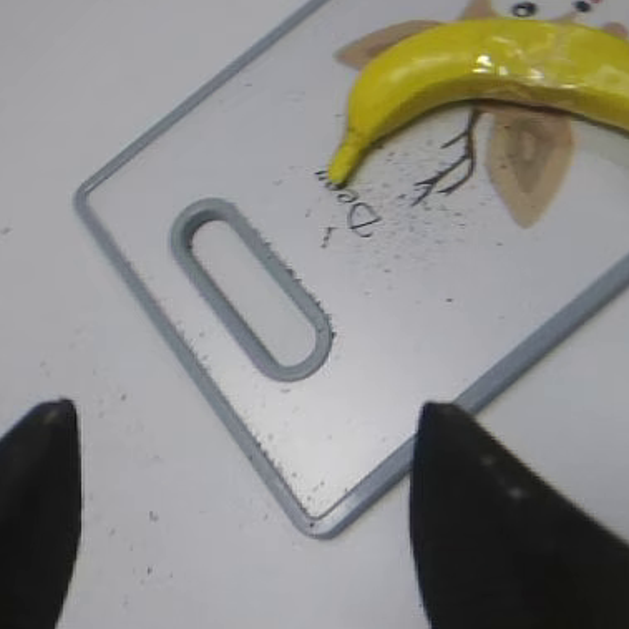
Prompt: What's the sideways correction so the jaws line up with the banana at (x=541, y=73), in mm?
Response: right by 136 mm

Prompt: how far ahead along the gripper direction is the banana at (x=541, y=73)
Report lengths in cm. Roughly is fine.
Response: 27 cm

